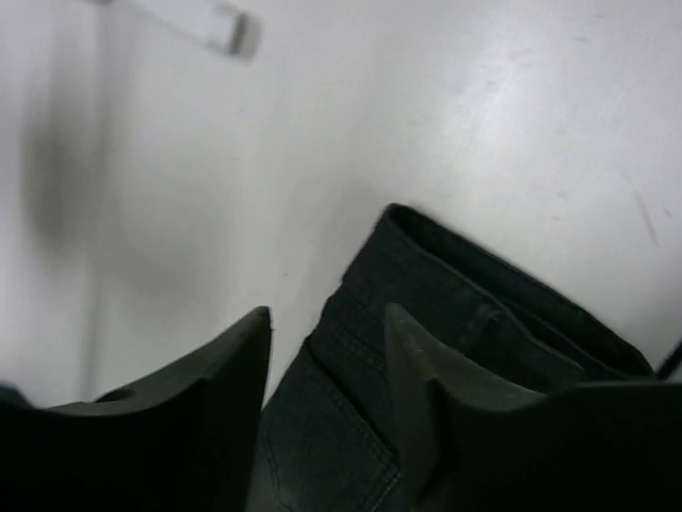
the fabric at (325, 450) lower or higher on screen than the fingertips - lower
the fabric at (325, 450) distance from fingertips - 7 inches
